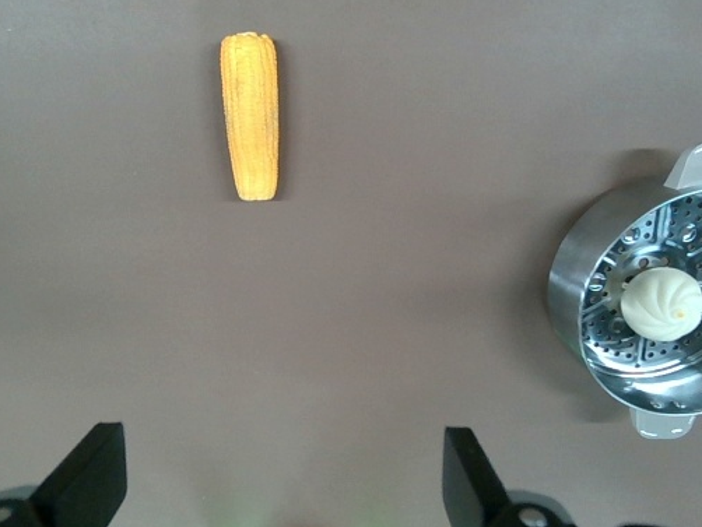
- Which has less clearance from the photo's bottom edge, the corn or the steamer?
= the steamer
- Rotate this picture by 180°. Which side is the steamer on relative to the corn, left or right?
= left
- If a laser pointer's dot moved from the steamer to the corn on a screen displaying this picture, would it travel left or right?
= left
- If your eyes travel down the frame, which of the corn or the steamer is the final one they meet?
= the steamer
